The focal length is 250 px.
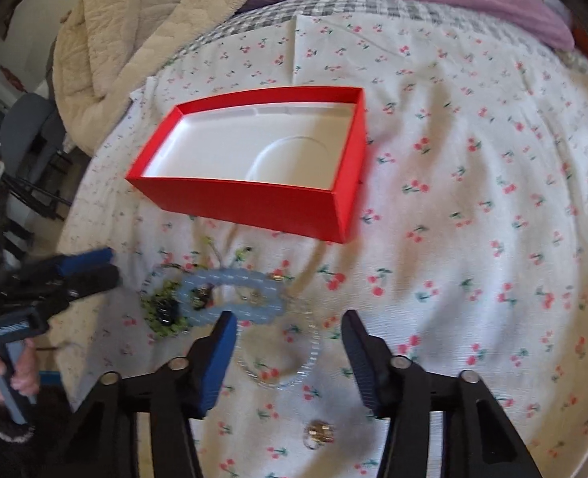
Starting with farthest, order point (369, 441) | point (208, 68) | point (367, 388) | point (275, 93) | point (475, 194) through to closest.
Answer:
1. point (208, 68)
2. point (275, 93)
3. point (475, 194)
4. point (369, 441)
5. point (367, 388)

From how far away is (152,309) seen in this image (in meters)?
0.179

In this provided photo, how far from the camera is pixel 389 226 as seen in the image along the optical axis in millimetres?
150

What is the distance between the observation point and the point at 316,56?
232mm

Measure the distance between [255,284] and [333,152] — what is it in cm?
9.8

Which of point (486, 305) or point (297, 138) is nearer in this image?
point (486, 305)

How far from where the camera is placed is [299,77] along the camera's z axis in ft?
0.773

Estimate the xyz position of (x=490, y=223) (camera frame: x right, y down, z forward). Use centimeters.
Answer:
(12.9, -1.3, 12.4)

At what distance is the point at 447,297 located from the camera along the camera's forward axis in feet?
0.391

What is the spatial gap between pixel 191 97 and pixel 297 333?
324 millimetres

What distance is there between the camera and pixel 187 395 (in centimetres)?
6.2

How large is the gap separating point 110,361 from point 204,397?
19.6cm

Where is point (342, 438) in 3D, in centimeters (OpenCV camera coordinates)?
(2.9, 11.6, 10.7)

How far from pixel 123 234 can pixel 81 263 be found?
0.076m

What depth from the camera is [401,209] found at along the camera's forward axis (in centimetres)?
15.3

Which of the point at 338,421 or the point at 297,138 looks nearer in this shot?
the point at 338,421

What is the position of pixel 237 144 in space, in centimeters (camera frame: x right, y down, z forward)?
(-4.2, -7.2, 17.2)

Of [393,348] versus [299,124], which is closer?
[393,348]

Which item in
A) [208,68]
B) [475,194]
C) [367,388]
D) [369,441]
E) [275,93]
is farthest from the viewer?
[208,68]

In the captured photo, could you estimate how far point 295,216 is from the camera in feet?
0.465

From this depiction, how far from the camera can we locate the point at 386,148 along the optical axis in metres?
0.175

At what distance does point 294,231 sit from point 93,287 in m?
0.146
